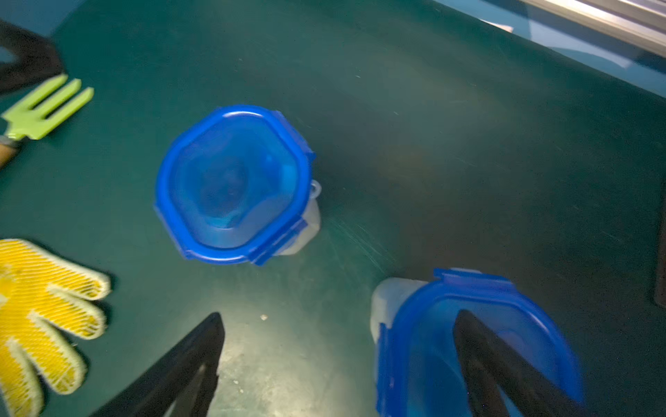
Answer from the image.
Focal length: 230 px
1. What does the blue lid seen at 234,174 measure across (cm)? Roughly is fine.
8 centimetres.
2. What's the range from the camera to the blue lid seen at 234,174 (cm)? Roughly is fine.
14 centimetres.
